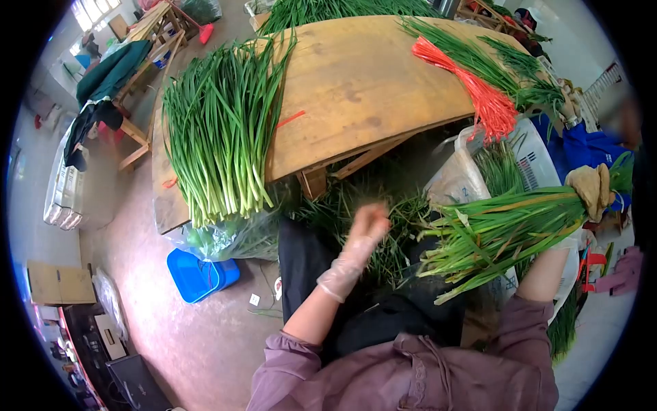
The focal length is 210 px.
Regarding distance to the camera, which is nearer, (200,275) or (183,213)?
(183,213)

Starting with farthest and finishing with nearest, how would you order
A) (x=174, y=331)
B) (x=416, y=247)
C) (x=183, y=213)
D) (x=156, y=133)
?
(x=174, y=331)
(x=416, y=247)
(x=156, y=133)
(x=183, y=213)

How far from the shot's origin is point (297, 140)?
0.36 metres

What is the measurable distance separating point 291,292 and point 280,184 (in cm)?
34.2

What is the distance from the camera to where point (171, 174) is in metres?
0.34

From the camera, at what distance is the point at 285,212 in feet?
2.19

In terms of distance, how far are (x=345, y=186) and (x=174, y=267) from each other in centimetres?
76.9

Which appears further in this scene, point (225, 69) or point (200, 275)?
point (200, 275)

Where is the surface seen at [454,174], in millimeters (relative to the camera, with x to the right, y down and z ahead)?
(315, -62, 459)

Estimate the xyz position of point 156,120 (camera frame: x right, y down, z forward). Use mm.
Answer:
(-455, -210, 387)

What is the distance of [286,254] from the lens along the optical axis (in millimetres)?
491

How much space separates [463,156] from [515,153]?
0.46 metres

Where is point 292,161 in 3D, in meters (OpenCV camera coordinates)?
(-0.061, -0.064, 0.347)

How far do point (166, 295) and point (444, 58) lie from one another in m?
1.54

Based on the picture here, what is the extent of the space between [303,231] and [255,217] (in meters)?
0.19

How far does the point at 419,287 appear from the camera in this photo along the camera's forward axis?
1.422ft

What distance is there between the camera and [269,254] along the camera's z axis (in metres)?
0.70

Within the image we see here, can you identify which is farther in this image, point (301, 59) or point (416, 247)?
point (416, 247)

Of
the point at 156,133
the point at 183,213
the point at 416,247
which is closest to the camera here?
the point at 183,213

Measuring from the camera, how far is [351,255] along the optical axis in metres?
0.33

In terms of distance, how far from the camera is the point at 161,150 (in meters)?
0.36

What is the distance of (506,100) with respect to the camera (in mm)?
385

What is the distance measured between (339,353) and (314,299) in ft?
0.42
